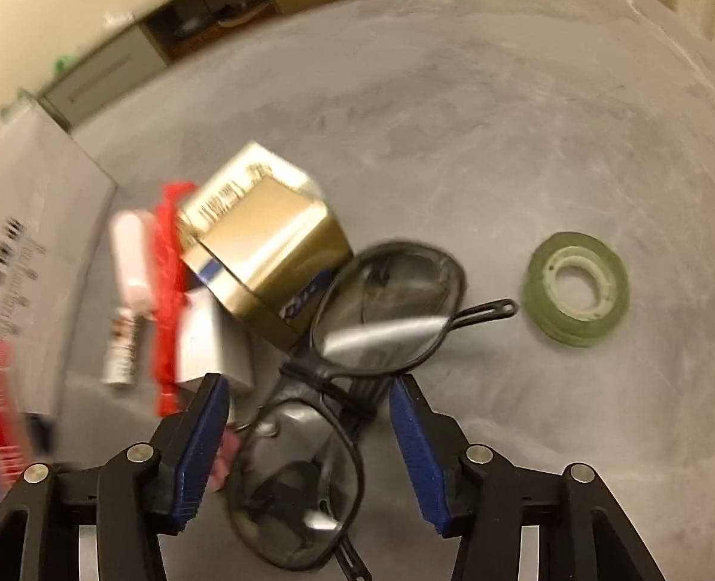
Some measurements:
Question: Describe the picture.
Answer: A gripper with blue pads reaches toward dark-framed glasses and a shiny gold box on a grey surface, with a roll of tape to the right and other small items to the left.

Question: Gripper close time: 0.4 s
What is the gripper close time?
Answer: 0.4 s

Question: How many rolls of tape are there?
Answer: Just one

Question: Does the gap between the lens and pixel (505, 193) exceed 40 cm?
Answer: No

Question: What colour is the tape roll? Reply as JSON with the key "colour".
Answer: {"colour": "green"}

